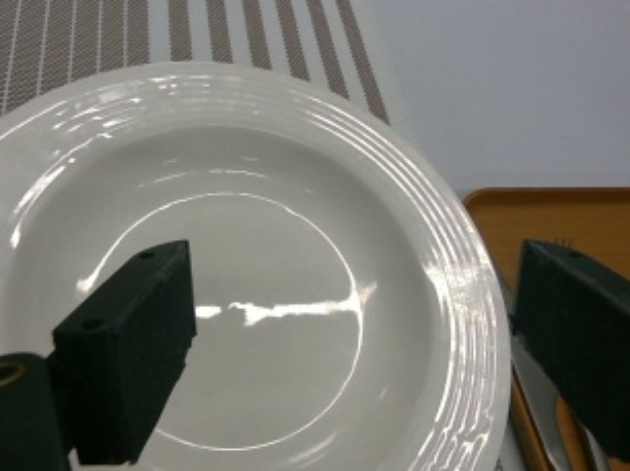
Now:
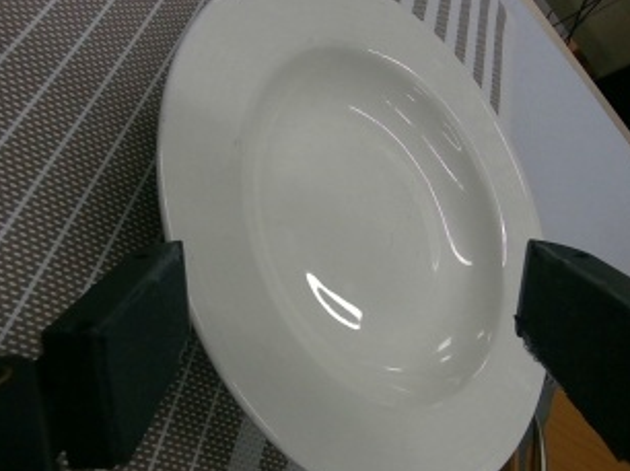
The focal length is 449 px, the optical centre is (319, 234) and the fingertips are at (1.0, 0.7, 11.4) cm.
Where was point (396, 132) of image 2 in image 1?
[256, 191]
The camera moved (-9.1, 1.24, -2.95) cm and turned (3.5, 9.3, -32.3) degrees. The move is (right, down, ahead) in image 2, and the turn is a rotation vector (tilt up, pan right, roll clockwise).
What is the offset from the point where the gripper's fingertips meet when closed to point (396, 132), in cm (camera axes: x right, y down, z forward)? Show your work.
In image 1: (256, 191)
Lens distortion: small
Corrected for the turn = (256, 191) rotated by (-3.5, -9.3, 32.3) degrees = (210, 168)
Disparity in x = 210 − 396 = -186 px
Pixels from centre = 210 − 319 = -109 px
Depth = (focal length × move right − pixels from centre × move ahead) / disparity = (449 × (-9.1) − (-109) × (-2.95)) / (-186) = (-4085.9 − 321.55) / (-186) = -4407.45 / (-186) = 23.7 cm
Right of the camera = (x − centre x) × depth / focal length = (396 − 319) × 23.7 / 449 = 4.1 cm
Down from the camera = (y − centre y) × depth / focal length = (132 − 234) × 23.7 / 449 = -5.4 cm
Offset = (right, down, depth) − fingertips = (4.1, -5.4, 23.7) − (1.0, 0.7, 11.4) = (3.1, -6.1, 12.3) cm
Between the fingers? no
